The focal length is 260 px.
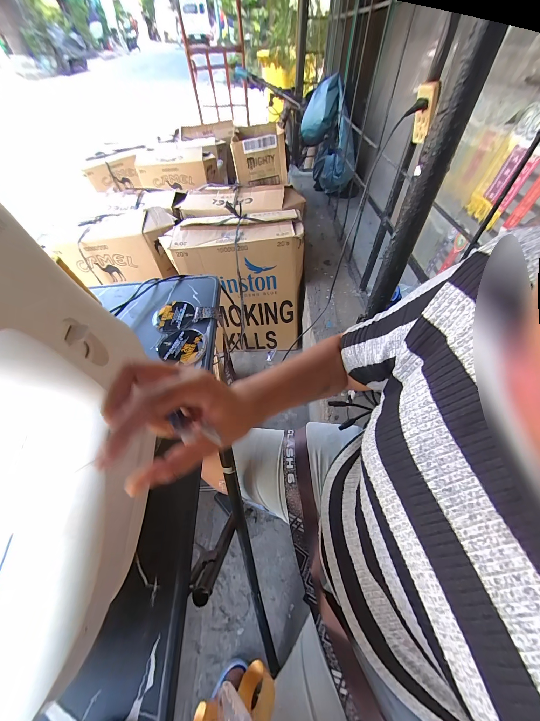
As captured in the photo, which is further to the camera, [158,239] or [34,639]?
[158,239]

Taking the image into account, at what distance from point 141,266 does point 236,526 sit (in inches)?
40.18

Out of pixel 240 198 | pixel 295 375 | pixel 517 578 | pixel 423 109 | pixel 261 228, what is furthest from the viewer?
pixel 240 198

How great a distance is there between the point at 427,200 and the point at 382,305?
191mm

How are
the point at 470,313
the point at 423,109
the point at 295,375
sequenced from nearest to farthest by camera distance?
the point at 470,313 < the point at 295,375 < the point at 423,109

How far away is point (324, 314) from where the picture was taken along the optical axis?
918 millimetres

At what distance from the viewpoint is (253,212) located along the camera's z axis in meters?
1.033

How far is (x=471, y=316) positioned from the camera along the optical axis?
0.185m

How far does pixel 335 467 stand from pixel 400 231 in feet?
1.279

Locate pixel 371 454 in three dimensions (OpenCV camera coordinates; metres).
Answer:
(0.089, 0.083, 0.225)

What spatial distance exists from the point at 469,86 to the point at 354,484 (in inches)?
18.94

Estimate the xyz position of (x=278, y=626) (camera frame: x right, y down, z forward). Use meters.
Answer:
(0.023, 0.747, 0.715)

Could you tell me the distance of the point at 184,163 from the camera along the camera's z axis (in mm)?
1606

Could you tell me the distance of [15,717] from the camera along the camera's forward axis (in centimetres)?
14.2

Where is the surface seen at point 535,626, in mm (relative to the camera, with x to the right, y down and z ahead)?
(139, 139, 134)

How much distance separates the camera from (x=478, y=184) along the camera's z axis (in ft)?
2.271

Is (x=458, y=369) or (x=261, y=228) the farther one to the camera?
(x=261, y=228)

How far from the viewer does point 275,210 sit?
1.011 metres

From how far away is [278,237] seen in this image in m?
0.888

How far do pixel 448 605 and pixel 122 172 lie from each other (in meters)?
2.521

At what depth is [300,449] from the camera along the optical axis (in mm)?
515

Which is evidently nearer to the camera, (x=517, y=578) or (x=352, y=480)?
(x=517, y=578)

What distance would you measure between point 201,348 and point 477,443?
34.7 cm
